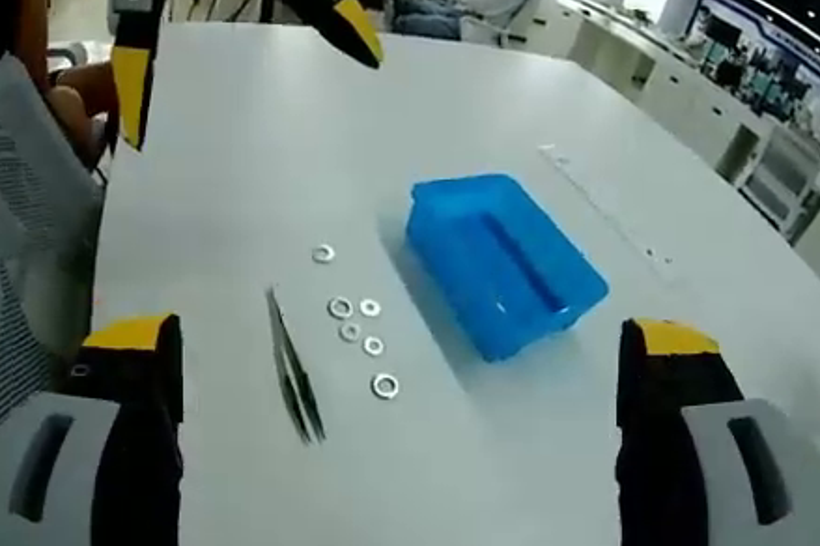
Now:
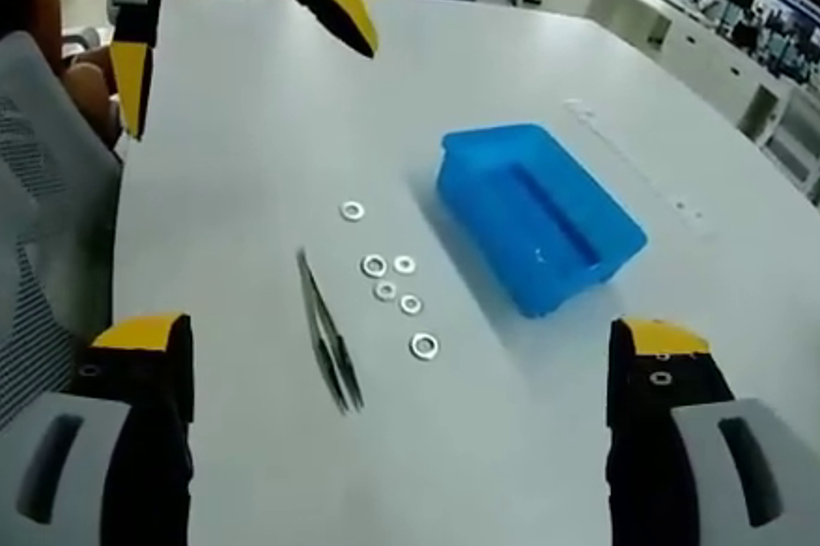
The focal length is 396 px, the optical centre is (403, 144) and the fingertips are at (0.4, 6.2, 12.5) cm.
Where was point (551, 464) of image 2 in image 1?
[507, 500]
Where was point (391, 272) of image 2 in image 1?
[357, 314]
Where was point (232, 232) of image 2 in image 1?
[207, 268]
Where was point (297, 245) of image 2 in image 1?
[268, 285]
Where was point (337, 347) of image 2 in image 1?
[302, 383]
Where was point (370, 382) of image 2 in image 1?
[333, 417]
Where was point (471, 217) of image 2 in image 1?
[438, 264]
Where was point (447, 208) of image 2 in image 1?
[415, 254]
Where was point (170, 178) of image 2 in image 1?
[152, 211]
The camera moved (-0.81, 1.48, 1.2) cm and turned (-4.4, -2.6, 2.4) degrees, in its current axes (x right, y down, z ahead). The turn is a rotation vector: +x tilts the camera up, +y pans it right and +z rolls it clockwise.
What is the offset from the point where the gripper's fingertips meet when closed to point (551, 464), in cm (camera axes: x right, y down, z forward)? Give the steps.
Same point in image 1: (507, 500)
Lens distortion: too large to triangulate
Estimated depth: about 17.2 cm
Right of the camera: about 9.2 cm
Down from the camera: about 19.8 cm
From the fingertips = (right, down, depth) - fingertips = (9.2, 19.8, 17.2) - (0.4, 6.2, 12.5) = (8.8, 13.6, 4.7) cm
Between the fingers? no
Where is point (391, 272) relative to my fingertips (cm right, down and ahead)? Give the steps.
Same point in image 1: (357, 314)
Lens distortion: small
Corrected for the turn = (357, 314) rotated by (4.4, 2.6, -2.4) degrees = (382, 280)
Parallax in x = 382 - 391 = -9 px, too small to triangulate
Estimated depth: about 27.8 cm
Right of the camera: about -0.9 cm
Down from the camera: about 9.3 cm
From the fingertips = (right, down, depth) - fingertips = (-0.9, 9.3, 27.8) - (0.4, 6.2, 12.5) = (-1.3, 3.1, 15.3) cm
Between the fingers? no
